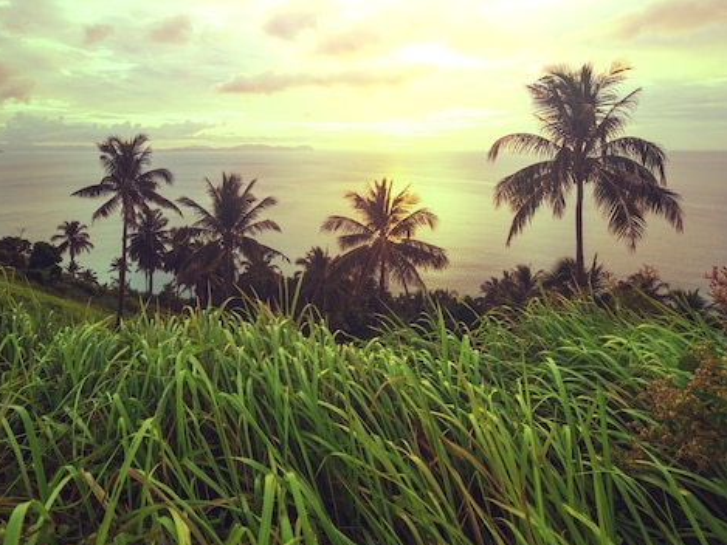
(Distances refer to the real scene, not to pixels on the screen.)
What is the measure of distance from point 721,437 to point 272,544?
213 cm

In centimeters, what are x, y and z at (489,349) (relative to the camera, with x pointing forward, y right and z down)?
(503, 120, 73)

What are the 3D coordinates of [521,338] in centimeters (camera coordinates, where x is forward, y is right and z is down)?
(486, 146, 60)

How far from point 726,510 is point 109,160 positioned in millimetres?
43934

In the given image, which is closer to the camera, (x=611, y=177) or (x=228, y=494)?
(x=228, y=494)

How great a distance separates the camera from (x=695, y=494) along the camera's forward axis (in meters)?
2.78

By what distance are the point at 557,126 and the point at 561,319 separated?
23.0 metres

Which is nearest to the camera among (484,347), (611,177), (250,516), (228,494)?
(250,516)

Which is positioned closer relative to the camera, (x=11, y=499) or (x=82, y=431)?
(x=11, y=499)

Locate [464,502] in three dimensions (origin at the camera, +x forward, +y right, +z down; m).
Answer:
(2.70, 0.51, 1.16)

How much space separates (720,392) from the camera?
103 inches

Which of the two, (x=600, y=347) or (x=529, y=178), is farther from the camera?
(x=529, y=178)

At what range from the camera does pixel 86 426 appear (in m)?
3.15

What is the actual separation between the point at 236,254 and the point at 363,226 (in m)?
13.3

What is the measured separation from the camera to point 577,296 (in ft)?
19.0

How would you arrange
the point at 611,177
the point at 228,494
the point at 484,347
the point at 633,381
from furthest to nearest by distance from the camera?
the point at 611,177 > the point at 484,347 > the point at 633,381 > the point at 228,494

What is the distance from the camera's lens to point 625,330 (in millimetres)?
4908

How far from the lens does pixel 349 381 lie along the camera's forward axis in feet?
11.2

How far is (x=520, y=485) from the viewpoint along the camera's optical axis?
235 cm

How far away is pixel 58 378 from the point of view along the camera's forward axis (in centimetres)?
400

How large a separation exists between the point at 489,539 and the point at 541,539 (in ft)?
1.76

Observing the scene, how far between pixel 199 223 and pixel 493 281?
69.9 feet

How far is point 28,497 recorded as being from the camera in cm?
281
